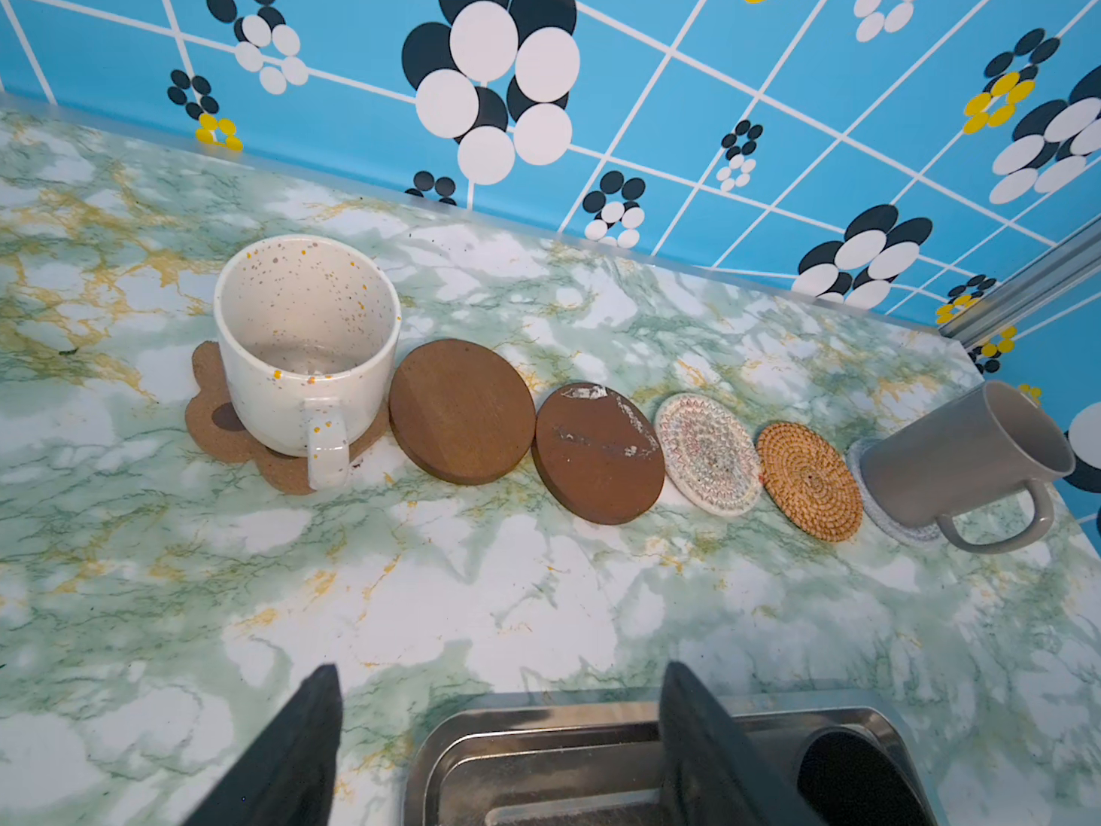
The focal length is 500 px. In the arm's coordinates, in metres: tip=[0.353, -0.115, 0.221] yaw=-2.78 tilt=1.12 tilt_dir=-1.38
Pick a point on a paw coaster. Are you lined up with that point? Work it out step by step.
Paw coaster: at (221, 434)
Going straight down, the gripper lands at: (361, 756)
Gap right in the image: about -0.106 m
Gap up in the image: about 0.151 m
Image right, in the arm's axes = (cos(yaw), sin(yaw)) = (cos(-2.78), sin(-2.78)) = (-0.935, -0.354)
Image up, in the arm's axes = (-sin(yaw), cos(yaw)) = (0.354, -0.935)
Move = gap right * image right + gap up * image up = -0.106 * (-0.935, -0.354) + 0.151 * (0.354, -0.935) = (0.153, -0.104) m
Goal = tip + move = (0.353, -0.115) + (0.153, -0.104) = (0.506, -0.219) m
Length of the move = sqrt(0.153^2 + (-0.104)^2) = 0.185 m
Lined up (within 0.02 m)? 0.185 >= 0.02, so no
